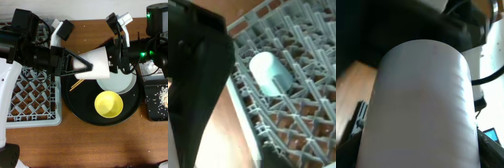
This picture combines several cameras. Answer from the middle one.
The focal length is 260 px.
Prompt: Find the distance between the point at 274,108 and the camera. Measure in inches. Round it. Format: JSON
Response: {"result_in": 24}

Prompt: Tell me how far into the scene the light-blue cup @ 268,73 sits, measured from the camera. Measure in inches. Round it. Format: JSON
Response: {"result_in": 22}

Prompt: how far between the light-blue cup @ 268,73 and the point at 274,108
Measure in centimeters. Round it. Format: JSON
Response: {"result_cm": 9}

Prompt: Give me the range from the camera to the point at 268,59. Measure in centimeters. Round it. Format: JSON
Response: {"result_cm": 57}

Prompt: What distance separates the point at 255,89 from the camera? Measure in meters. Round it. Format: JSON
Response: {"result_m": 0.64}

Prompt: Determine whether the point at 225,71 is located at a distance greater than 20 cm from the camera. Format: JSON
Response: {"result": false}

